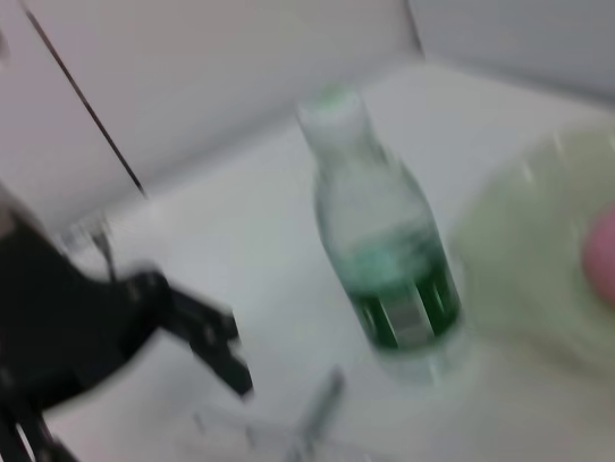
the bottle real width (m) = 0.057
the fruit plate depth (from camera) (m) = 0.434
